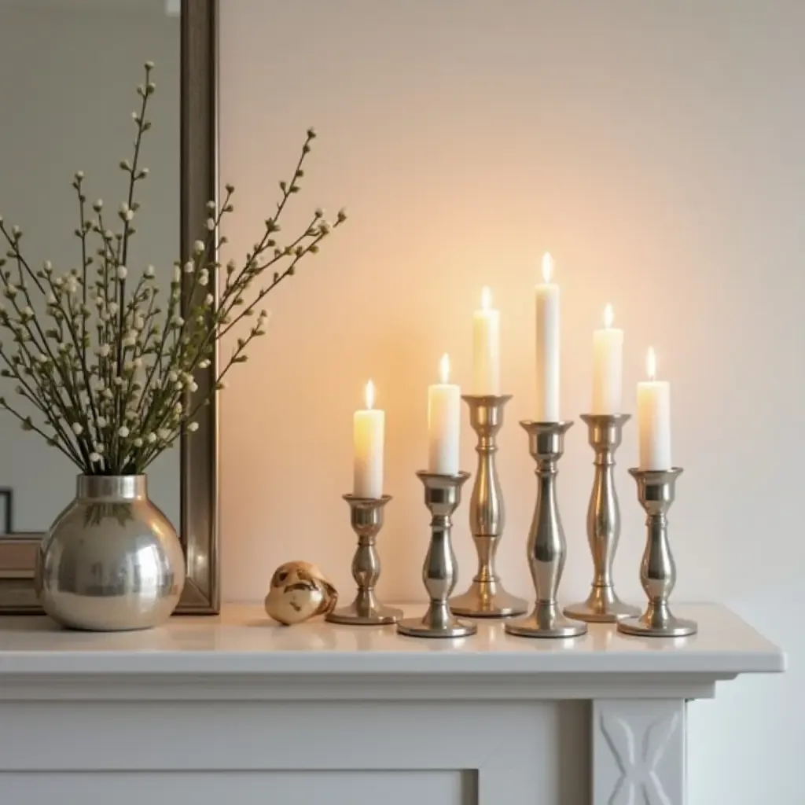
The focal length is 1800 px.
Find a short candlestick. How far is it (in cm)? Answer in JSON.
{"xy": [658, 559], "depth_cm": 173.0}
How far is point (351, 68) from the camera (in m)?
1.898
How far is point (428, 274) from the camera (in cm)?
190.0
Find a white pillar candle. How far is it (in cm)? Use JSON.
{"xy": [547, 345], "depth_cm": 176.0}
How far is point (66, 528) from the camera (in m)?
1.700
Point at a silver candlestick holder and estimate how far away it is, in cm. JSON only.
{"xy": [487, 516], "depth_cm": 181.9}
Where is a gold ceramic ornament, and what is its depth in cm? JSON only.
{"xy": [299, 593], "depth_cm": 173.7}
